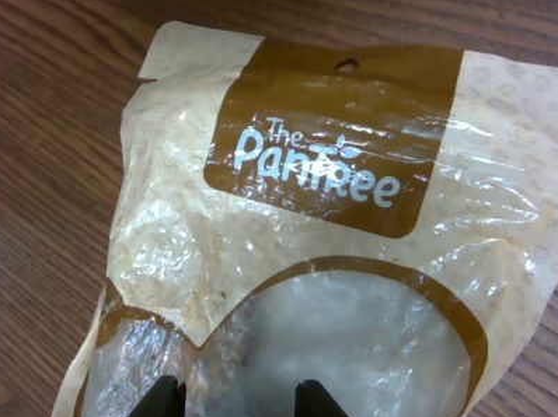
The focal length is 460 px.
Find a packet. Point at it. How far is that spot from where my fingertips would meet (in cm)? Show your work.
Where the fingertips would meet: pixel (250, 402), depth: about 9.5 cm
Packet: pixel (362, 186), depth: about 14.0 cm
Forward = object depth - fingertip depth = 14.0 - 9.5 = 4.5 cm
Right of the fingertips: about 3.4 cm
Down from the fingertips: about -5.0 cm
Distance = sqrt(forward^2 + right^2 + down^2) = sqrt(4.5^2 + 3.4^2 + (-5.0)^2) = 7.5 cm
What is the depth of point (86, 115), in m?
0.19
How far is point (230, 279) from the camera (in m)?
0.14
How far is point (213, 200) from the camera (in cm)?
14.9
